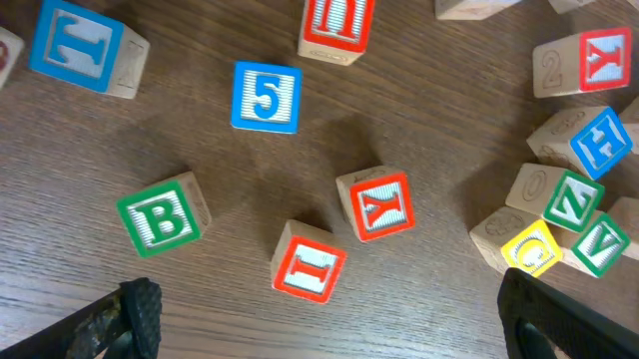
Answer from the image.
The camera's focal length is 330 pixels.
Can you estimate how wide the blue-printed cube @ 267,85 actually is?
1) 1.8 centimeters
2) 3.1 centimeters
2)
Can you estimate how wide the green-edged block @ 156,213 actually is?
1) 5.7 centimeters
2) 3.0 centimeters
2)
